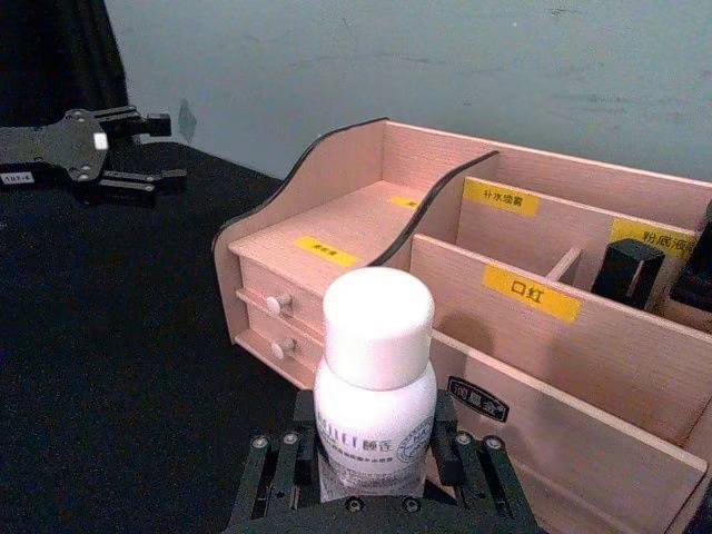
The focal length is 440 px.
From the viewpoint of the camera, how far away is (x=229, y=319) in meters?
0.32

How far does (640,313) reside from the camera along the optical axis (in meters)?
0.20

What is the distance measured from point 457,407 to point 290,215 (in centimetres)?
18.9

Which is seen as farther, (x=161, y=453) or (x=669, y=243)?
(x=161, y=453)

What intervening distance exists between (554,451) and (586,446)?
0.051ft

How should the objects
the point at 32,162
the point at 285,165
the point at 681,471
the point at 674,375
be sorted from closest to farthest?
the point at 681,471 < the point at 674,375 < the point at 32,162 < the point at 285,165

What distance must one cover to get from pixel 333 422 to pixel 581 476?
0.400ft

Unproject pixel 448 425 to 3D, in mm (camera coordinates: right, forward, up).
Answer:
(32, 144, -52)

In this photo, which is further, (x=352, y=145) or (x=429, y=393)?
(x=352, y=145)

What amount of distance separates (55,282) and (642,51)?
21.01 inches

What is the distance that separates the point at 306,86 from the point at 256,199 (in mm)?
162

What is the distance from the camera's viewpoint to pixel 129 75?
0.88 meters

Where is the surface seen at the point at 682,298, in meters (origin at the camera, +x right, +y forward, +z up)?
(0.155, 0.204, -0.015)

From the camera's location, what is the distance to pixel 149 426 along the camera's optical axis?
27.4 cm

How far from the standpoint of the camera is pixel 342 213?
0.34 metres

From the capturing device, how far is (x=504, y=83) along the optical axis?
0.39 metres

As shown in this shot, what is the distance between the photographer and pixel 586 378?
0.746 feet

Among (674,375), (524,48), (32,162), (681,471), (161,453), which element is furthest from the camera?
(524,48)

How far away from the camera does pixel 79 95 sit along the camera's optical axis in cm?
86.7

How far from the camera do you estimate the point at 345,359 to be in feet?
0.41

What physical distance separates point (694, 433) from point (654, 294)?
0.07 metres

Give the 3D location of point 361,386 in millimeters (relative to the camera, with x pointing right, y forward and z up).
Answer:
(2, 127, -35)

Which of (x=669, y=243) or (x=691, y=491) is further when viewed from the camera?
(x=669, y=243)
